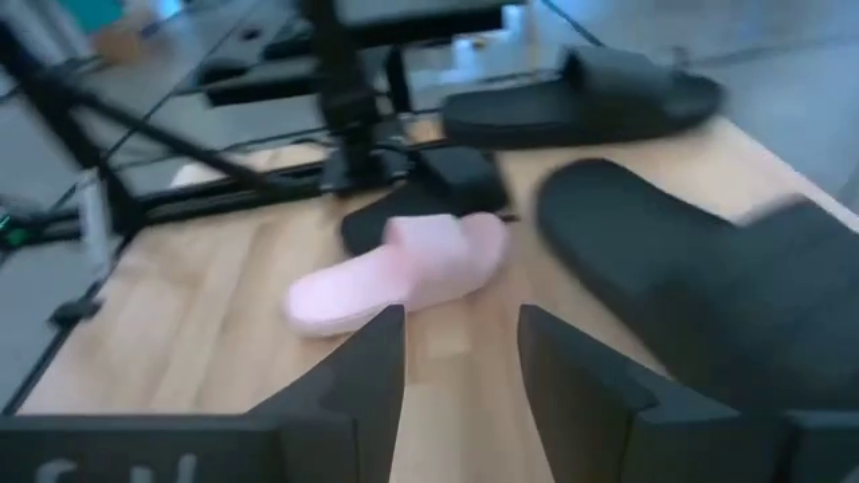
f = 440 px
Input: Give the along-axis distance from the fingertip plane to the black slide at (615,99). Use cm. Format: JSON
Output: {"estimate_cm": 26.7}
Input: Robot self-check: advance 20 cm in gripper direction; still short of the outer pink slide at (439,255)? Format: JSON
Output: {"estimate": true}
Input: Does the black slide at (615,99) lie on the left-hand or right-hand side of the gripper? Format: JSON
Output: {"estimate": "right"}
